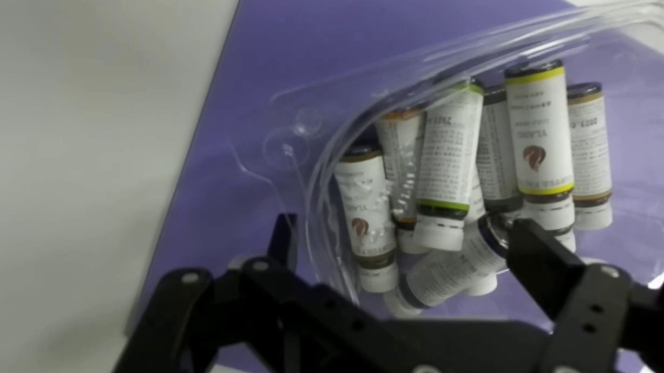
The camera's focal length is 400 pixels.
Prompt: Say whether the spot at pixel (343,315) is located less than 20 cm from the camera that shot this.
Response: yes

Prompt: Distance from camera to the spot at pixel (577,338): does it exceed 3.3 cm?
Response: yes

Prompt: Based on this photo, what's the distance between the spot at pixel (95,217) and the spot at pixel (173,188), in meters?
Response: 0.043 m

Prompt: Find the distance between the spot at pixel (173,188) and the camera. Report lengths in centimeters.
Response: 20.6 cm

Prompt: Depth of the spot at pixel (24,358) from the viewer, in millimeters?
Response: 219 mm

